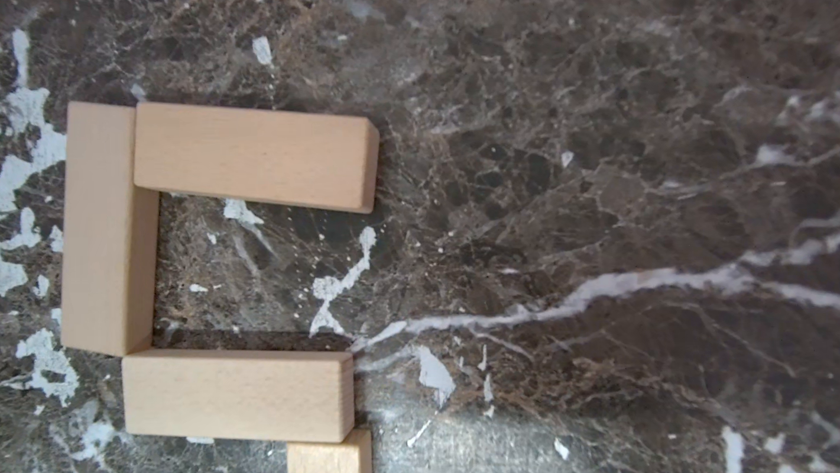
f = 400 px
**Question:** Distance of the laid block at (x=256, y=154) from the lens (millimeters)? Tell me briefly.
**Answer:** Seen from the camera, the laid block at (x=256, y=154) lies at a depth of 142 millimeters.

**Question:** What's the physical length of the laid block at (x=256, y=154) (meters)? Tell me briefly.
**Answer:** Physically, the laid block at (x=256, y=154) is about 0.091 meters in length.

